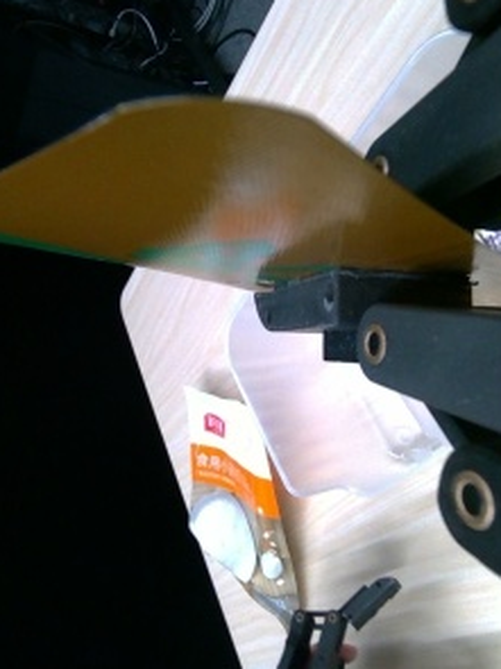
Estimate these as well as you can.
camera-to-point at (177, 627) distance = 30.3 inches.
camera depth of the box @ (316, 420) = 13.5 inches.
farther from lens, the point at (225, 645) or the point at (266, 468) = The point at (225, 645).
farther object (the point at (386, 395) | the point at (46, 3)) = The point at (46, 3).
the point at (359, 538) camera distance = 14.9 inches.
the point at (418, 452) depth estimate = 13.0 inches.
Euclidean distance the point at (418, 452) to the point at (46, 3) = 67.1 inches.
